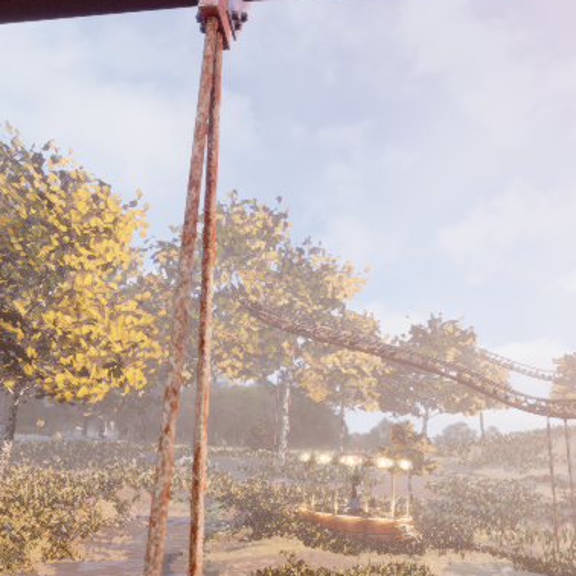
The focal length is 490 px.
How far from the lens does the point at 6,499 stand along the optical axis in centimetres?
2824

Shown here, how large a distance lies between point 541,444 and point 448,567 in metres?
52.6

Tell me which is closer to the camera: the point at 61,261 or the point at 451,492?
the point at 61,261

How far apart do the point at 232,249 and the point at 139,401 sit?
26.2 m

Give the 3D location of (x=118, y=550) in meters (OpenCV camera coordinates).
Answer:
(-8.59, 13.30, 23.32)

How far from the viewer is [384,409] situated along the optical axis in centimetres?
7114

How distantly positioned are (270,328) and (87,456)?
31.0m

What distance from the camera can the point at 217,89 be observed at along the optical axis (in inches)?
51.0

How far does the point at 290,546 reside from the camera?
25.6 metres

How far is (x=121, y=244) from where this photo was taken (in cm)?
2954

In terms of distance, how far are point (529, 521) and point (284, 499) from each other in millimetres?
19921

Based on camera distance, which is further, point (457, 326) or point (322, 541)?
point (457, 326)

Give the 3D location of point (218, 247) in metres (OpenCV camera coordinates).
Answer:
(-10.46, -5.64, 72.44)

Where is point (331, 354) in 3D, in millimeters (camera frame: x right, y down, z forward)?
(6372, 10342, 73424)

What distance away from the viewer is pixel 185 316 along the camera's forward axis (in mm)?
956

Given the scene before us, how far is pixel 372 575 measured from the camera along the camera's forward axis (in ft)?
67.2

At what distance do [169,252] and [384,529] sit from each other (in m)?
56.6

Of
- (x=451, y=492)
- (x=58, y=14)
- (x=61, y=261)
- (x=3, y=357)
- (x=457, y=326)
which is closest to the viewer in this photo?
(x=58, y=14)

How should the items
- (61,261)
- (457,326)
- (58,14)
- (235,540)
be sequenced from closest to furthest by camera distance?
1. (58,14)
2. (61,261)
3. (235,540)
4. (457,326)

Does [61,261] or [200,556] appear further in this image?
[61,261]

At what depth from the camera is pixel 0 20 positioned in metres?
1.53

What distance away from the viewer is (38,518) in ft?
78.1

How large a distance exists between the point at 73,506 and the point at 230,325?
36.6m
